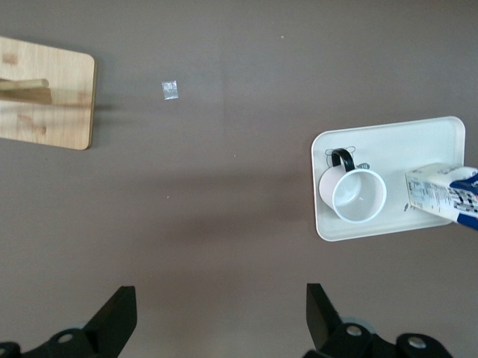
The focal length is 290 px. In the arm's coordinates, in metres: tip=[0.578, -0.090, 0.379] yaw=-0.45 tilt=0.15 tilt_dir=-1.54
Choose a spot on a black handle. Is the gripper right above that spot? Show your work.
Black handle: at (339, 153)
Where the gripper would land: (221, 170)
Error right in the picture ≈ 0.206 m
Error up in the picture ≈ 0.032 m
Picture right, in the arm's axes = (cos(yaw), sin(yaw)) = (cos(-0.45), sin(-0.45)) = (0.900, -0.435)
Picture up, in the arm's axes = (-sin(yaw), cos(yaw)) = (0.435, 0.900)
Move = error right · picture right + error up · picture up = 0.206 · (0.900, -0.435) + 0.032 · (0.435, 0.900) = (0.199, -0.061) m
Goal = tip + move = (0.578, -0.090) + (0.199, -0.061) = (0.777, -0.151) m
Length of the move = √(0.199² + (-0.061)²) = 0.208 m
Lined up (within 0.02 m)? 0.208 ≥ 0.02, so no
